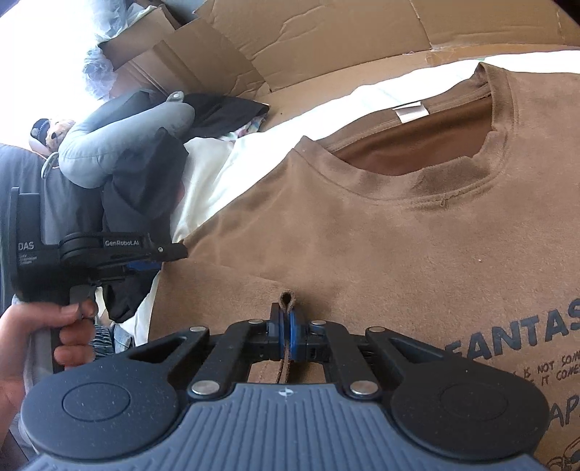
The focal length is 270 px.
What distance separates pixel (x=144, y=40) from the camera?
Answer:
30.8cm.
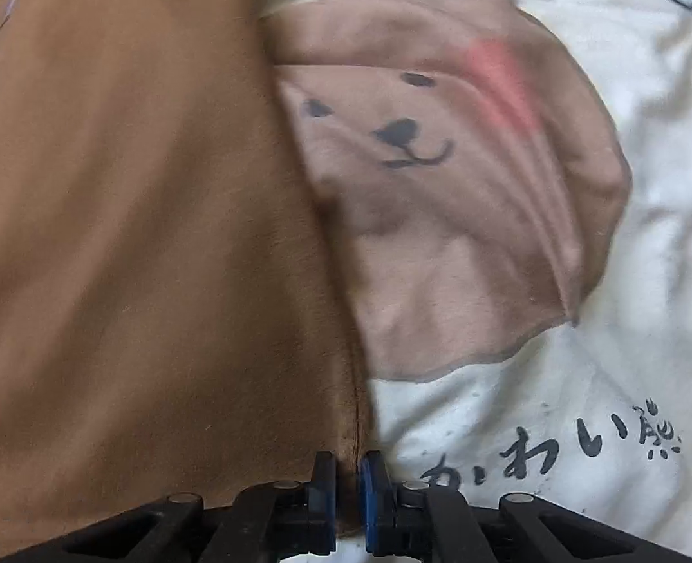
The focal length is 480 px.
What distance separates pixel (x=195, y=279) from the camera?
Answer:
15.2cm.
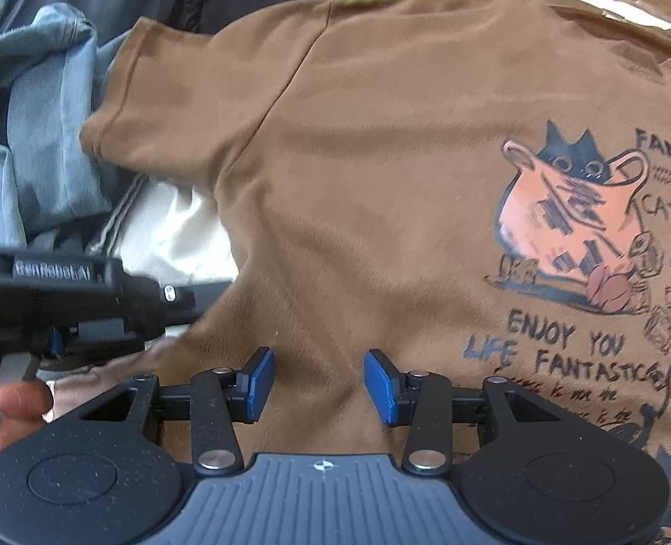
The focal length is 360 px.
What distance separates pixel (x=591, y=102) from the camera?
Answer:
17.3cm.
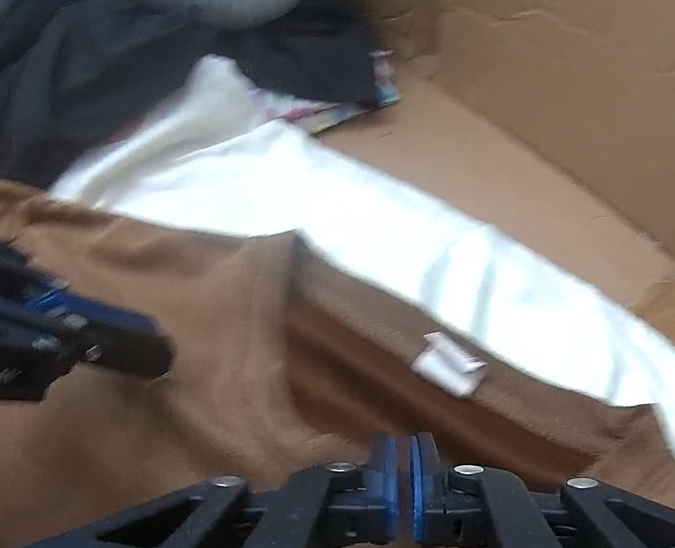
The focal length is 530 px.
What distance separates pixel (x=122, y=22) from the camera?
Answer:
33.0cm.
